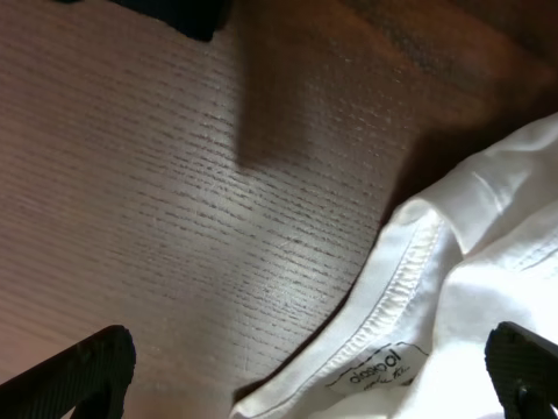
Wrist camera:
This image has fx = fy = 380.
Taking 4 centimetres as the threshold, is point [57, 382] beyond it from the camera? Yes
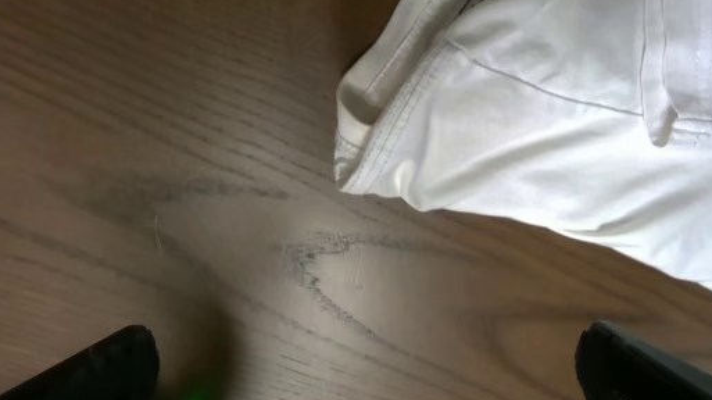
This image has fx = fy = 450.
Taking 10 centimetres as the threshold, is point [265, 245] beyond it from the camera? Yes
